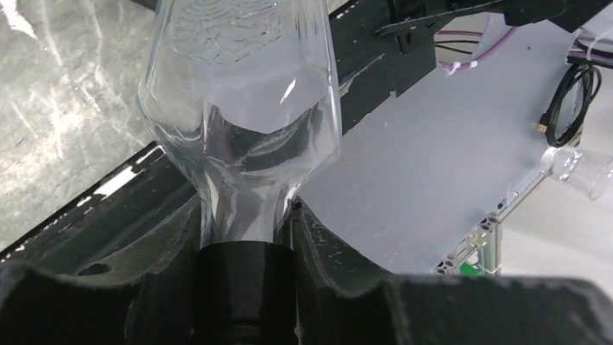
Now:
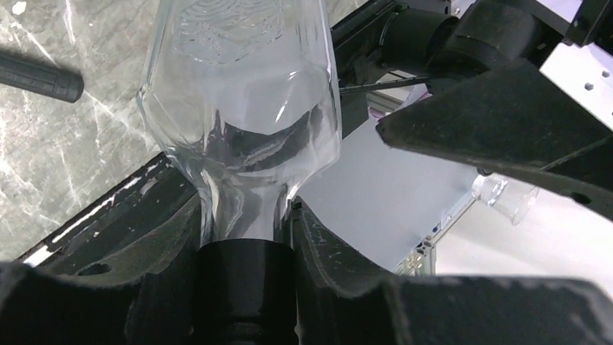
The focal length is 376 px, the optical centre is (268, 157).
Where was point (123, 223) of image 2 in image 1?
hidden
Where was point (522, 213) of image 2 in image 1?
[600, 187]
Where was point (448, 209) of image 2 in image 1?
[514, 184]
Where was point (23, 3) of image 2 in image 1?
out of view
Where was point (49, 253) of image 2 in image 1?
[133, 174]
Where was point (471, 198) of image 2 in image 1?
[539, 174]
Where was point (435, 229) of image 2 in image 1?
[500, 206]
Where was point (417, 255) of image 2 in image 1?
[481, 232]
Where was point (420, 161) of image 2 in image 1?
[487, 123]
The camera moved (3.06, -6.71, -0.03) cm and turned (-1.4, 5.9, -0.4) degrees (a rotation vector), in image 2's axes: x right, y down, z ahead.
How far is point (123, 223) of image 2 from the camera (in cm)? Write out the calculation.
Match in image 1: hidden, so can't triangulate
Estimated depth ≈ 31.0 cm
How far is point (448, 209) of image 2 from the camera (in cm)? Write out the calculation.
Match in image 1: (514, 184)
Lens distortion: small
Without the rotation = (514, 184) rotated by (1.4, -5.9, 0.4) degrees = (462, 175)
Disparity in y = 175 - 209 = -34 px
Pixels from centre = 175 - 157 = 18 px
Depth = (focal length * move down - pixels from centre * move ahead) / disparity = (376 * (-6.71) - 18 * (-0.03)) / (-34) = (-2522.96 - (-0.54)) / (-34) = -2522.42 / (-34) = 74.2 cm
